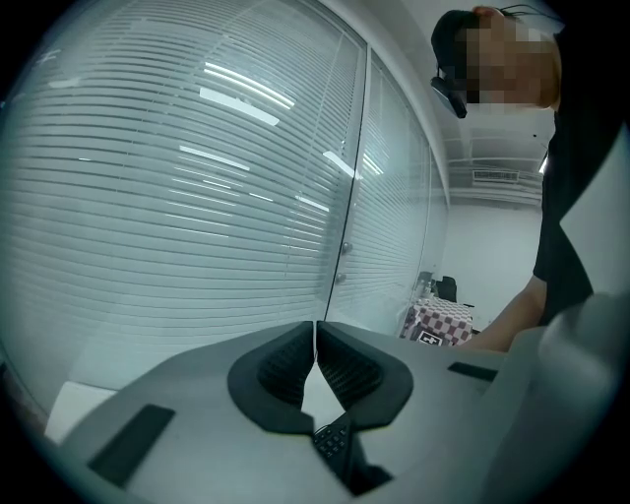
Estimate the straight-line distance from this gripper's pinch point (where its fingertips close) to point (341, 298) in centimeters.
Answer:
46.9

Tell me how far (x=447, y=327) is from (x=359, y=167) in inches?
73.01

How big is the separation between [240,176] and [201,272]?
21.7cm

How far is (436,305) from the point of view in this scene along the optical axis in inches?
60.80

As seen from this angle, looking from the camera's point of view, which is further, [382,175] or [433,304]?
[433,304]

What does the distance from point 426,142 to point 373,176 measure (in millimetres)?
1485

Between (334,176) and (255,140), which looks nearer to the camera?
(255,140)

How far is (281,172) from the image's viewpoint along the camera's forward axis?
33.6 cm

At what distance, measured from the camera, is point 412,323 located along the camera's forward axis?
4.636 ft

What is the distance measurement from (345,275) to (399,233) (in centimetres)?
55.9

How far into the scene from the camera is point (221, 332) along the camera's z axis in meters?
0.292

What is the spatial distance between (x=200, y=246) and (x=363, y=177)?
574mm

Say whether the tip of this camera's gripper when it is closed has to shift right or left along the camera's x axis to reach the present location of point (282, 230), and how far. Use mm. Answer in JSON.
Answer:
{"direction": "left", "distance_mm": 94}

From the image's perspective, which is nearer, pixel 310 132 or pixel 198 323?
pixel 198 323

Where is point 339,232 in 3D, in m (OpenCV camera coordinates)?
(0.075, -0.061, 0.483)

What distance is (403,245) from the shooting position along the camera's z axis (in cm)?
91.8

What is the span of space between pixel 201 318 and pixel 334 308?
0.422 metres

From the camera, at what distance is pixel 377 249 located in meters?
0.679

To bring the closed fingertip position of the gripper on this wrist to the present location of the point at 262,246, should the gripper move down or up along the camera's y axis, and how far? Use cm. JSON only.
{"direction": "up", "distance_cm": 6.5}

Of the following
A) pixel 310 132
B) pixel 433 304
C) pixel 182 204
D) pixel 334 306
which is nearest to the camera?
pixel 182 204

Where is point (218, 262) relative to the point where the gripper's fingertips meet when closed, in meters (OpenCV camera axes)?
(-0.214, -0.030, 0.168)

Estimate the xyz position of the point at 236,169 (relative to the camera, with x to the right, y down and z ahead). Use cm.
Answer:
(-17.0, -17.4, 27.0)

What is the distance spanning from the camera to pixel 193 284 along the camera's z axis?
248 mm

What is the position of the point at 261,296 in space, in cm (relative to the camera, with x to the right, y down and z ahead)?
(-13.8, 11.4, 35.1)

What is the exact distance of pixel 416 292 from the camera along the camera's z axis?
1502 mm

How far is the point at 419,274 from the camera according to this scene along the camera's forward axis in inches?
55.82

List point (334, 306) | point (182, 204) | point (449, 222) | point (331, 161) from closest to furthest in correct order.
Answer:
point (182, 204), point (331, 161), point (334, 306), point (449, 222)
